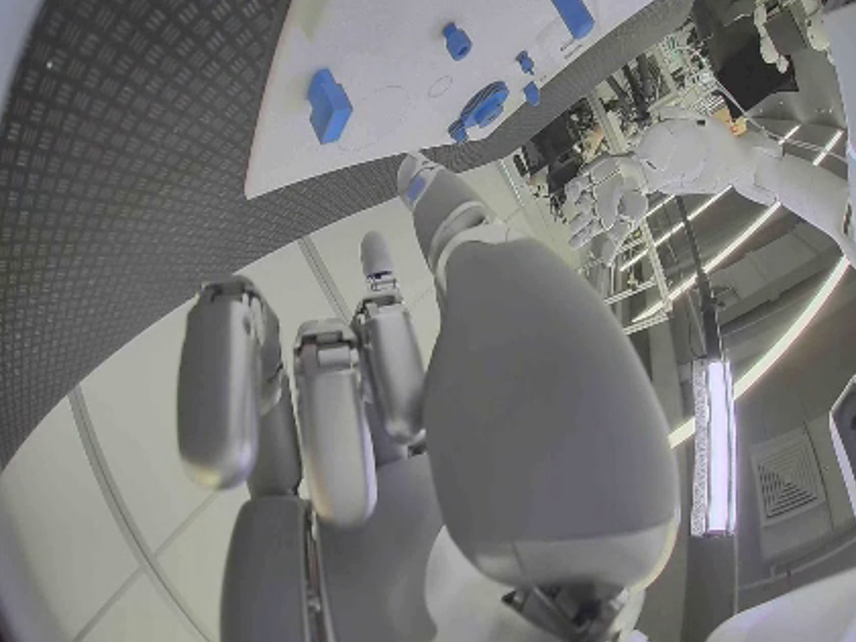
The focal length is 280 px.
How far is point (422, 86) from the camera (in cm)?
19.3
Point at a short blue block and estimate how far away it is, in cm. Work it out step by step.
Pixel: (331, 104)
Edges: (327, 69), (333, 140)
Size in the image = sqrt((333 - 327)**2 + (140 - 69)**2) = 71 px
Real size ~ 3.1 cm
Distance = focal length * real size / size in the image = 280 * 3.1 / 71 = 12.2 cm
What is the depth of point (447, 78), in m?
0.203
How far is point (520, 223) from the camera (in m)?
1.532
